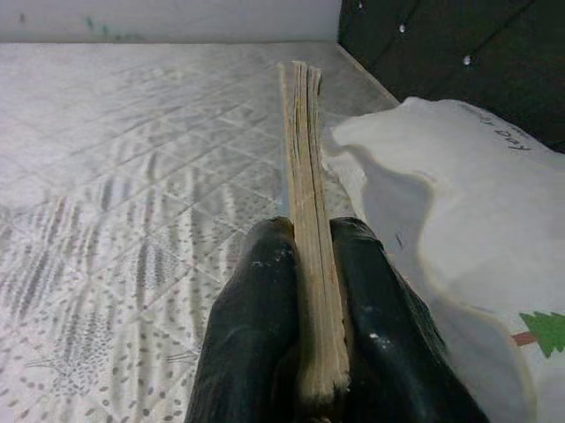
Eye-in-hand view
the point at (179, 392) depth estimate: 39 cm.
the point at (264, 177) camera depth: 70 cm.
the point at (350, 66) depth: 116 cm.
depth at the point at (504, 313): 36 cm.
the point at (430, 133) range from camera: 54 cm.
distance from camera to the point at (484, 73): 70 cm.
